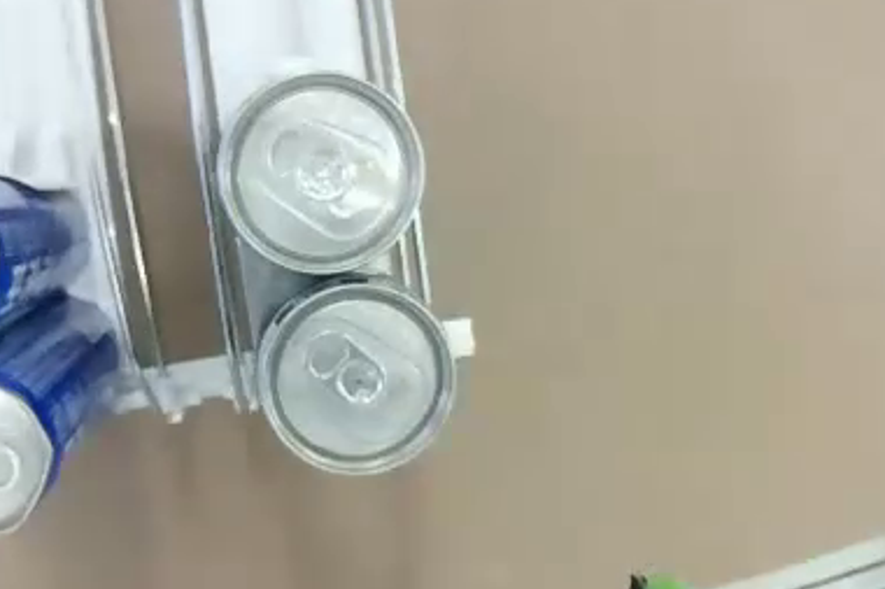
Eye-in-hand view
(1) Check whether the width of the can at <320, 171> is under 1 in. Yes or no?
Solution: No.
(2) Need depth of the can at <320, 171> from the camera. Use inches. Roughly is fine.
Solution: 9 in from the camera.
